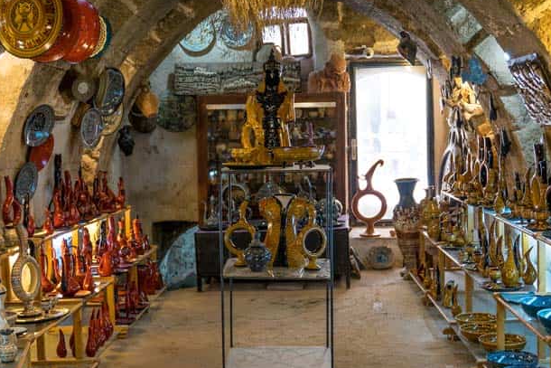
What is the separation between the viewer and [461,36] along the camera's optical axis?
6.72 meters

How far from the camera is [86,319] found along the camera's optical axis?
22.5 feet

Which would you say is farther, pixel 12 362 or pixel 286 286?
pixel 286 286

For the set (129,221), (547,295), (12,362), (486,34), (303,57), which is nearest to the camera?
(12,362)

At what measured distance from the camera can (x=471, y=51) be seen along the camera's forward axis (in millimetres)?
6618

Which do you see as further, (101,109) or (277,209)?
(101,109)

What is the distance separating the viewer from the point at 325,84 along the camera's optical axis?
384 inches

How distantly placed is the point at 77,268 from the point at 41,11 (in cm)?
241

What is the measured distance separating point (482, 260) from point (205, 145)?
14.9ft

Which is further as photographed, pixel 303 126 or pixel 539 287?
pixel 303 126

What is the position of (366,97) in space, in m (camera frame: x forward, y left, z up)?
(10.39, -1.13, 1.08)

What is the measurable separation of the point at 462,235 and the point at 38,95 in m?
3.63

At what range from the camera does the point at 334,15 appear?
10218 mm

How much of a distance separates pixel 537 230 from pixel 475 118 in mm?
2748

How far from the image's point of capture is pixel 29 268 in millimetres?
4912

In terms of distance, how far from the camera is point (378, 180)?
34.7 feet

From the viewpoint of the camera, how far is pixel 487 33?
6.37m

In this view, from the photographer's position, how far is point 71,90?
6416mm

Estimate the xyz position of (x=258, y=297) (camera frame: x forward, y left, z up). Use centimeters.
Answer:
(838, 17, -113)

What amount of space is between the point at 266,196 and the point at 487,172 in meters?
1.88

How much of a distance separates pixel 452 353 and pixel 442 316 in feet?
3.72

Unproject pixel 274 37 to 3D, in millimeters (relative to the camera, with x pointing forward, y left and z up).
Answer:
(10053, 16, 1767)

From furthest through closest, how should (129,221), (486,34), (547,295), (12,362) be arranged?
(129,221) → (486,34) → (547,295) → (12,362)
